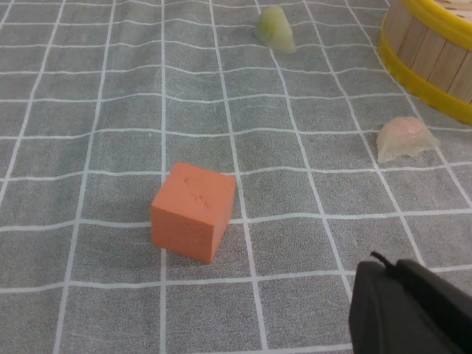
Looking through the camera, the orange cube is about 21.8 cm away.
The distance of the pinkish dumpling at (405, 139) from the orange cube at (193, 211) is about 18.5 cm.
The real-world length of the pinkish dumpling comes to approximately 4.2 cm.
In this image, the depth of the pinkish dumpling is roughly 32.0 cm.
